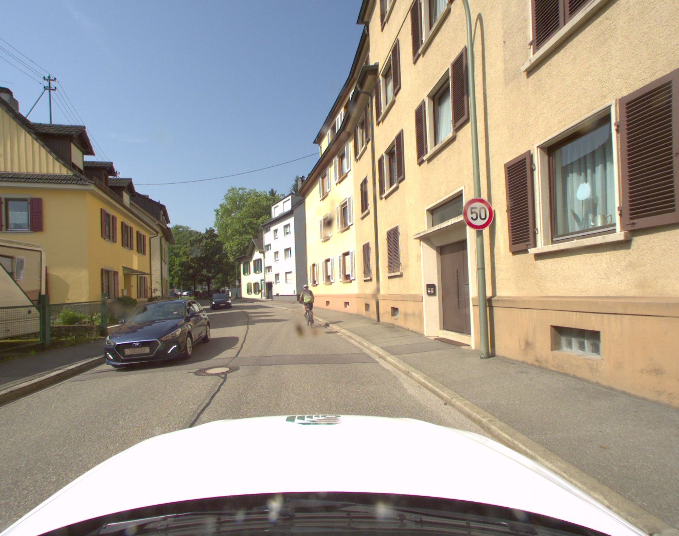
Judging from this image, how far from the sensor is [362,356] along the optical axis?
7533mm

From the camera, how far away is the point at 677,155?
3743mm

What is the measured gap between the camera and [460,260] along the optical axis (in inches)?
330

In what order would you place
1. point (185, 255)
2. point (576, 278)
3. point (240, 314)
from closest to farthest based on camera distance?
point (576, 278), point (240, 314), point (185, 255)

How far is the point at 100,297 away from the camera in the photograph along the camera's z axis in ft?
45.0

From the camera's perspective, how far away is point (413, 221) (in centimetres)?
1029

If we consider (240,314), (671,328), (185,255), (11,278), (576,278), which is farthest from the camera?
(185,255)

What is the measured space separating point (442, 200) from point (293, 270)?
31.3 metres

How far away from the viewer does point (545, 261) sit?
17.8 feet

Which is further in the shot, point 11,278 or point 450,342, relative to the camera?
point 11,278

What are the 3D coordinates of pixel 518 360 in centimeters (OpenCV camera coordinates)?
(296, 154, 587)

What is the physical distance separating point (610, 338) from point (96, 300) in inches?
641

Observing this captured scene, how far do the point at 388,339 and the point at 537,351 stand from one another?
402 cm

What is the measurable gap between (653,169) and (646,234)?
0.67 m

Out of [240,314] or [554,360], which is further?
[240,314]

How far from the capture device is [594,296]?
14.9ft

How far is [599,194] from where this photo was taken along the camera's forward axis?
494 cm

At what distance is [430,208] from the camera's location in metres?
9.25

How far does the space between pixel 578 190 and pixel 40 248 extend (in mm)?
13746

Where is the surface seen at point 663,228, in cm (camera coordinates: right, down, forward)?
(338, -39, 391)

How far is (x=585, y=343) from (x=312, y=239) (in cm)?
2197

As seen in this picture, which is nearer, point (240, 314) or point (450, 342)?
point (450, 342)

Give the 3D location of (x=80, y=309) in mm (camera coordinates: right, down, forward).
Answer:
(-10393, 1628, 12425)
